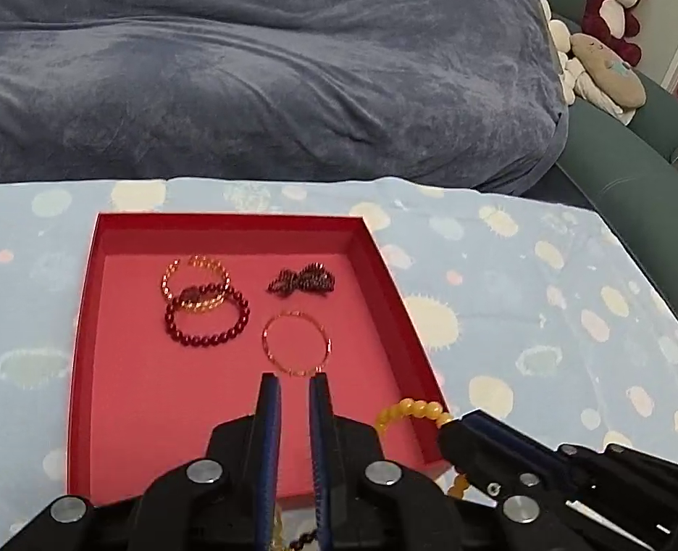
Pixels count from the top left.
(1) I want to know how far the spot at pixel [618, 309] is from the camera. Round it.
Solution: 52 cm or so.
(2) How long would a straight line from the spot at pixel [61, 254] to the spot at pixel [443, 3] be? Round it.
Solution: Best guess: 129 cm.
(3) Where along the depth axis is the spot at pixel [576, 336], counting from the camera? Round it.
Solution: I'd say 46 cm.
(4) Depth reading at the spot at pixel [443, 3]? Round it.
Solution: The spot at pixel [443, 3] sits about 116 cm away.
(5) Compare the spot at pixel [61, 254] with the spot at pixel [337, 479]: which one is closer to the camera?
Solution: That's the spot at pixel [337, 479].
